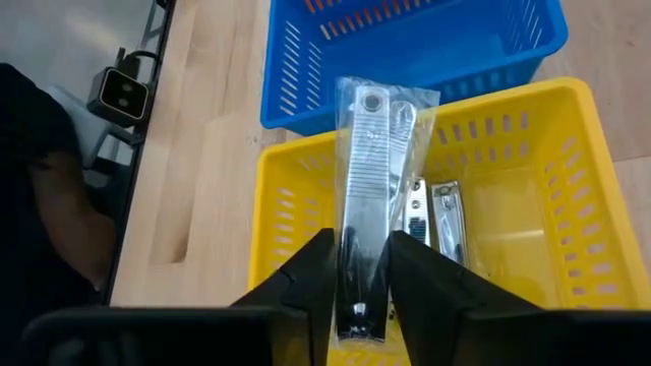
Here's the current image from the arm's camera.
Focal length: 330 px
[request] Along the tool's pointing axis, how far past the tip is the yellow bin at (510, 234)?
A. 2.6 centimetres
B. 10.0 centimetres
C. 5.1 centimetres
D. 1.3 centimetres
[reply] C.
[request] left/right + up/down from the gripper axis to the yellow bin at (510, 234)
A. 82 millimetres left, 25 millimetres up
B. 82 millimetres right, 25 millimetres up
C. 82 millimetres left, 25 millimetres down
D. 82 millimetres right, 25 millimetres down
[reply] D.
